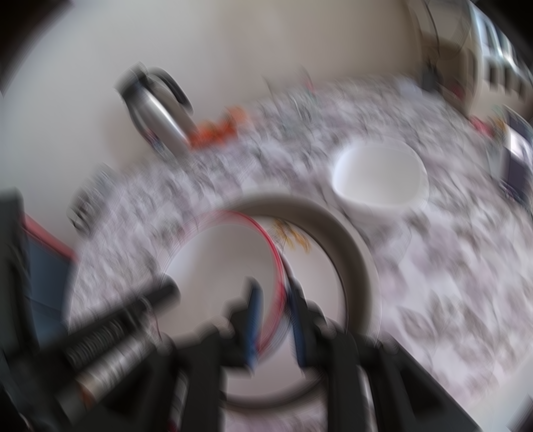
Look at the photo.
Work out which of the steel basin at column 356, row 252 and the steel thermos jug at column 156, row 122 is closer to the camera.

the steel basin

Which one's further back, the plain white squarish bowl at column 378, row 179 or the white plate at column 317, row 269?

the plain white squarish bowl

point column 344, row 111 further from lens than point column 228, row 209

yes

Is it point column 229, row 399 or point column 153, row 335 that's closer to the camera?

point column 229, row 399

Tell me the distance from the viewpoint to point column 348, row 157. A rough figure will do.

0.23 metres

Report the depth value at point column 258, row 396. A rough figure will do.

0.13 metres

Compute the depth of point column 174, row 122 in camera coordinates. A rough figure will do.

0.39 metres

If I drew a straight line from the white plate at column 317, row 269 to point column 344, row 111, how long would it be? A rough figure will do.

0.36 metres

